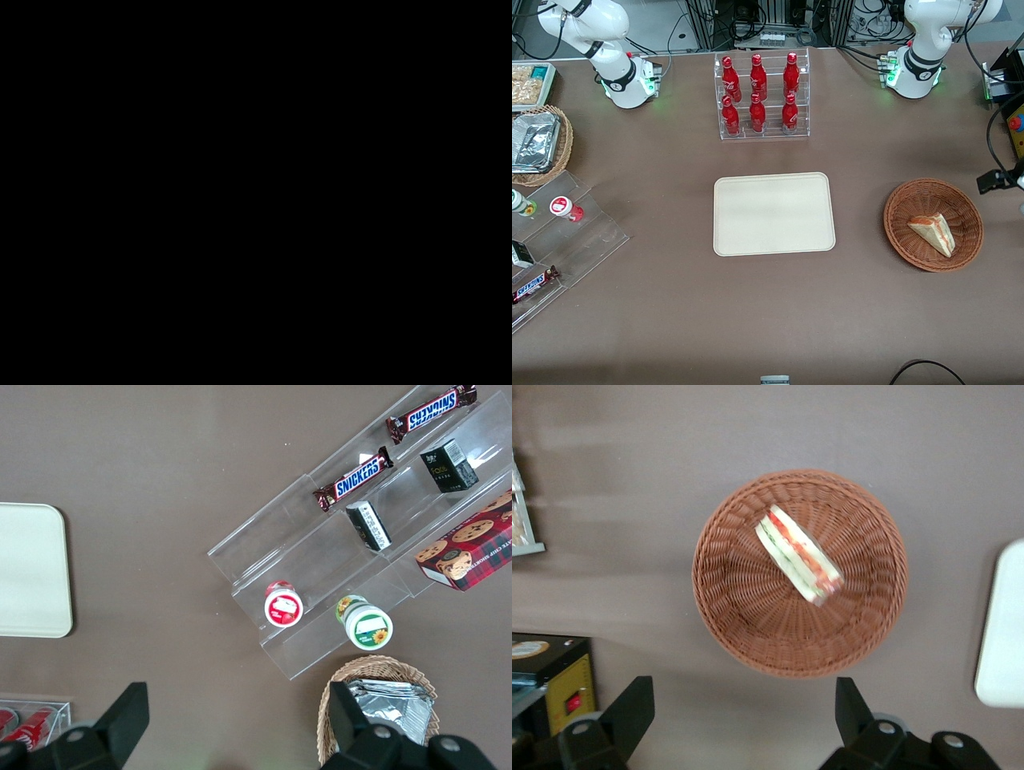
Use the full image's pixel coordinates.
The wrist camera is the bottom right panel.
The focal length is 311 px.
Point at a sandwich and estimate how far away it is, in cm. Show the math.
Location: (799, 555)
Endpoints: (780, 568), (814, 540)
Size in the image = sqrt((814 - 780)^2 + (568 - 540)^2) = 44 px
Real size ≈ 5.3 cm
Depth = focal length * real size / size in the image = 311 * 5.3 / 44 = 37.5 cm
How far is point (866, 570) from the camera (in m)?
0.46
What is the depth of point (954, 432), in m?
0.42
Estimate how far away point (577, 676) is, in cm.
49.1
